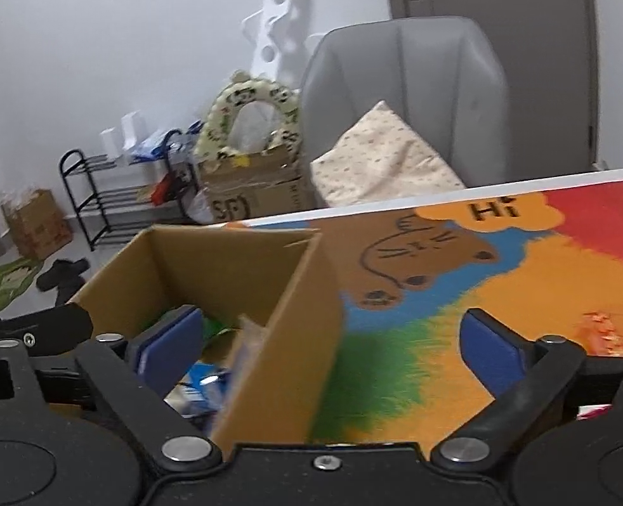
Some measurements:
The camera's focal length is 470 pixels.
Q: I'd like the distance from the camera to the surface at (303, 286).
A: about 28.5 cm
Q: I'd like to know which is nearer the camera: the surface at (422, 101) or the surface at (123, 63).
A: the surface at (422, 101)
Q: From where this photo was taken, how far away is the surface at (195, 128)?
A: about 172.9 cm
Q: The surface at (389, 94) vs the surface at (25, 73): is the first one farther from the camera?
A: no
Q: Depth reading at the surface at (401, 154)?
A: about 99.3 cm
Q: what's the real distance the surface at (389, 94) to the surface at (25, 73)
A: about 199.1 cm
